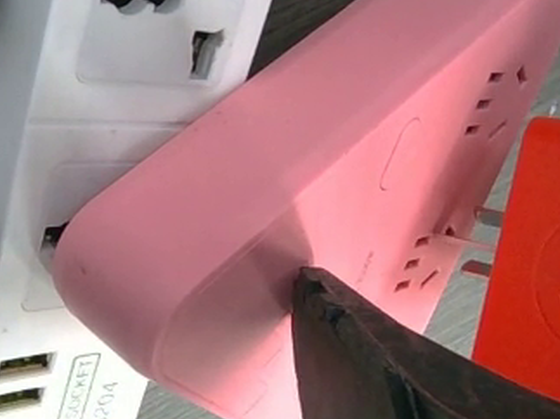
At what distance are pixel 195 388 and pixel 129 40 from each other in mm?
63

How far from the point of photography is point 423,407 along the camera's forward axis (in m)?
0.084

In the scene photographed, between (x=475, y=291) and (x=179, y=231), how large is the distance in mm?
165

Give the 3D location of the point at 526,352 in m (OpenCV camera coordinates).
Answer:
(0.048, 0.028, 0.159)

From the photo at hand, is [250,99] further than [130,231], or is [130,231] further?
[250,99]

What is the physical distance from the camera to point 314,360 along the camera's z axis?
0.433 feet

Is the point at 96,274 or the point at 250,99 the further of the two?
the point at 250,99

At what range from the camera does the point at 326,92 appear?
15.1 cm

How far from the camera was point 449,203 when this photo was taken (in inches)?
7.29

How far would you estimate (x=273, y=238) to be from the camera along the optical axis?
0.135 meters

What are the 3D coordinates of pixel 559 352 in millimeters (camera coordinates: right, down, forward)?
(53, 27, 155)

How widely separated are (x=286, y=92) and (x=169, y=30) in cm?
3.0

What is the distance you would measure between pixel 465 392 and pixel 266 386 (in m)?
0.074

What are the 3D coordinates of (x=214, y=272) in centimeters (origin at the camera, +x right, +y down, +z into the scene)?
(-1.1, 1.1, 12.5)

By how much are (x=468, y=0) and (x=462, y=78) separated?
0.059ft

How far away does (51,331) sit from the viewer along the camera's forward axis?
0.148m

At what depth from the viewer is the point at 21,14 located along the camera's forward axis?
4.71 inches

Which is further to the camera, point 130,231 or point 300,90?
point 300,90

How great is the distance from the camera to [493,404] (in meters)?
0.083

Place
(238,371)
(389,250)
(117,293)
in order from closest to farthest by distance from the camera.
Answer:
(117,293) → (238,371) → (389,250)

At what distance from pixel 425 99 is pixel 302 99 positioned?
0.025 meters

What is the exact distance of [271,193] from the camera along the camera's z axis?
13.5 centimetres

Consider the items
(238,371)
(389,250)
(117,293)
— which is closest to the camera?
(117,293)
